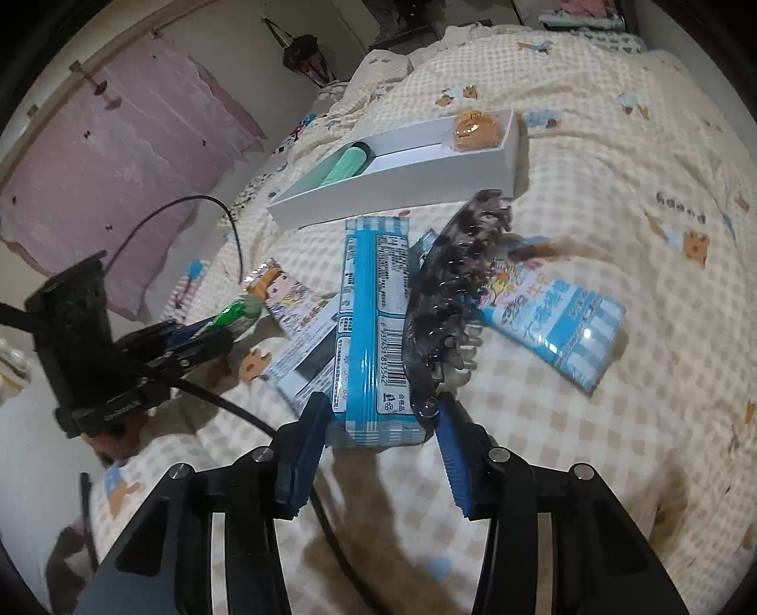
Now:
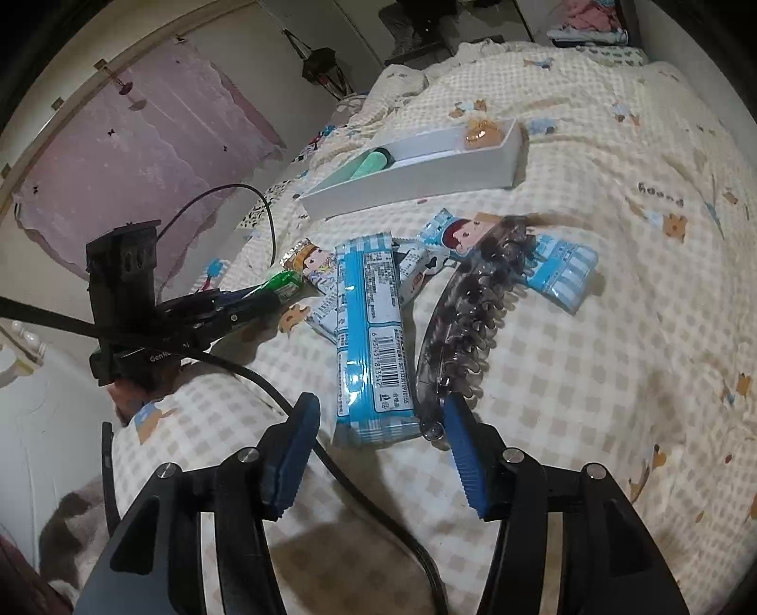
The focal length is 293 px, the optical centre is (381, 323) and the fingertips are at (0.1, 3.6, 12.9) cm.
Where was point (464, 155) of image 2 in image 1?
[458, 158]
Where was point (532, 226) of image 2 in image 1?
[540, 257]
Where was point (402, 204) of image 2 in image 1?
[383, 215]
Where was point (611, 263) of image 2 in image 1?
[635, 310]
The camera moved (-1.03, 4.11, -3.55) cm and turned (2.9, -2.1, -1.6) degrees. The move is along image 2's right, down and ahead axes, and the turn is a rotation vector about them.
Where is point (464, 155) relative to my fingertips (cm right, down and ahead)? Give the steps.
In image 1: (458, 158)
Lens distortion: too large to triangulate
Depth ≈ 22.0 cm
Right of the camera ≈ 7.4 cm
Down from the camera ≈ -14.9 cm
Offset = (right, down, depth) - fingertips = (7.4, -14.9, 22.0) - (0.1, 3.6, 12.9) = (7.3, -18.5, 9.1) cm
Would the fingertips close on that exact spot? no
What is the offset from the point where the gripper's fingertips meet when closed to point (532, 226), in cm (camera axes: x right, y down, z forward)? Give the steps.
In image 1: (540, 257)
Lens distortion: too large to triangulate
Depth ≈ 17.9 cm
Right of the camera ≈ 10.6 cm
Down from the camera ≈ -6.9 cm
Offset = (right, down, depth) - fingertips = (10.6, -6.9, 17.9) - (0.1, 3.6, 12.9) = (10.5, -10.5, 5.0) cm
Would the fingertips close on that exact spot? no
